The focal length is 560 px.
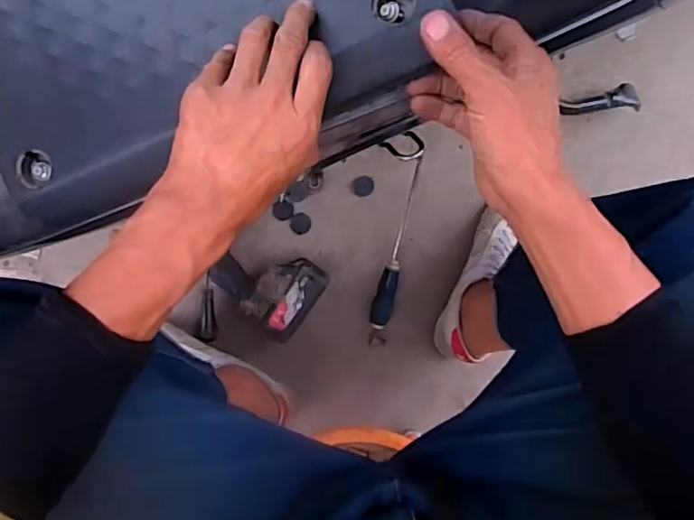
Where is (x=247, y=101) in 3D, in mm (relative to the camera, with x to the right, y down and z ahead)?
(-64, -102, 363)

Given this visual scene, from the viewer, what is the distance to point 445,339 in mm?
800

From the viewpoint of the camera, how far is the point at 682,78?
2.813ft

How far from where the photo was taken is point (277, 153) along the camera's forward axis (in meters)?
0.37

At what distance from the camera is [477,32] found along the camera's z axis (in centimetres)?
40.6

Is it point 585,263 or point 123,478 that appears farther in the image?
point 123,478

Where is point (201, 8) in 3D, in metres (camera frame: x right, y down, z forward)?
(-0.111, -0.191, 0.428)

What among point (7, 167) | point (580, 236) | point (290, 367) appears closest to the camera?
point (580, 236)

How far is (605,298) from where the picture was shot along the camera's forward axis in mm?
343

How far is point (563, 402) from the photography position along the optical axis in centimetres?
44.4

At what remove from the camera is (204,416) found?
0.45m

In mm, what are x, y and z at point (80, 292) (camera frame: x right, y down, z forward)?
(-166, 20, 351)

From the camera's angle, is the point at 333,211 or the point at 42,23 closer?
the point at 42,23

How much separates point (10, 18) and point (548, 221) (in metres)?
0.43

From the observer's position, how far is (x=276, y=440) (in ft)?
1.53

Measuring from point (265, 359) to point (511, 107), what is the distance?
0.56 metres

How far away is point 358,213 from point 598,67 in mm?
428

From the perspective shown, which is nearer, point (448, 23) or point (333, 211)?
point (448, 23)

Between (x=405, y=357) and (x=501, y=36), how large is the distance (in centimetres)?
51.5

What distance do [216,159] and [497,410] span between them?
311 millimetres

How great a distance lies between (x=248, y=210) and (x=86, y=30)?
0.21 meters

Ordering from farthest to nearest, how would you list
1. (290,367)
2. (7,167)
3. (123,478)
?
(290,367) > (7,167) > (123,478)

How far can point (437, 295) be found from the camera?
0.81 meters
